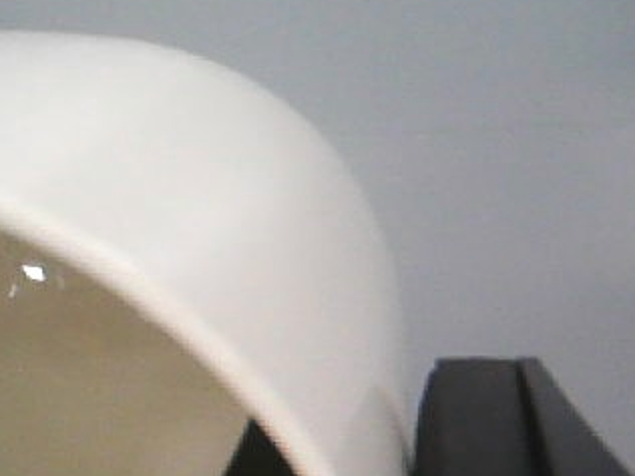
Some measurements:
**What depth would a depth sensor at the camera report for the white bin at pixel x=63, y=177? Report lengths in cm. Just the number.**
9.4

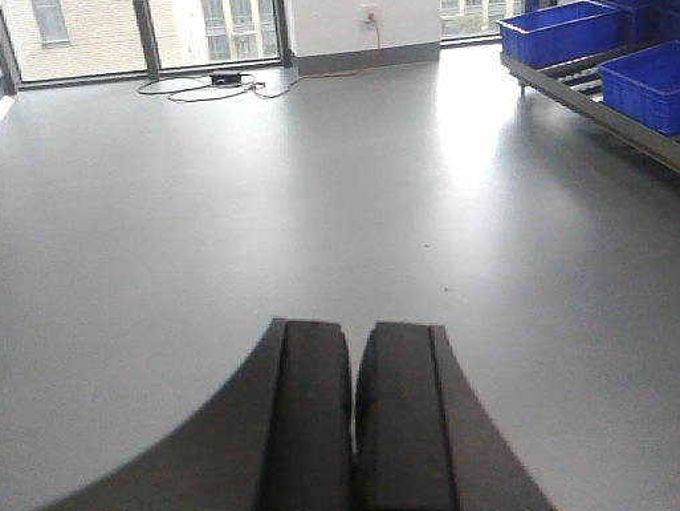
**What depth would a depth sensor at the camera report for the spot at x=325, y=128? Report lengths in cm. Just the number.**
291.8

